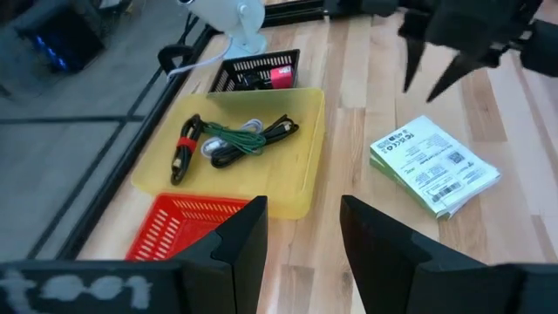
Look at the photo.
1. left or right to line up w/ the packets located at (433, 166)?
Right.
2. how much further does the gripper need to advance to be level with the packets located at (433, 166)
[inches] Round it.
8 inches.
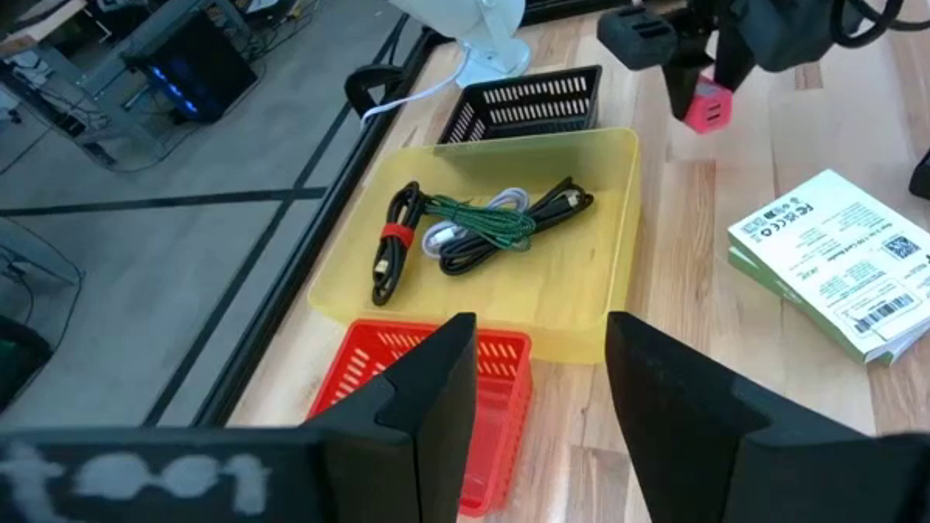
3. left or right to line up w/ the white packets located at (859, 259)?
Right.
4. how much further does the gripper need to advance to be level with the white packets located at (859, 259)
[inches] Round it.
7 inches.
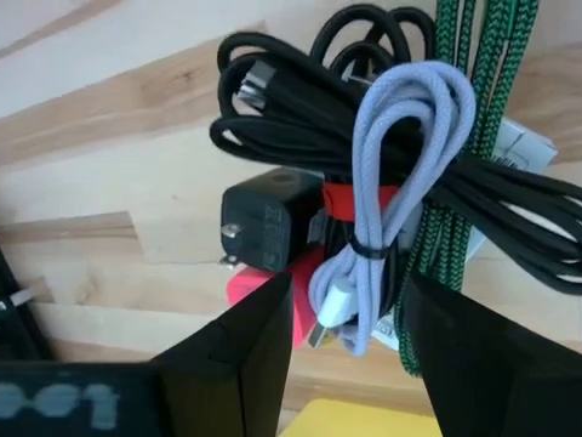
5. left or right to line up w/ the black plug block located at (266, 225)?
Left.
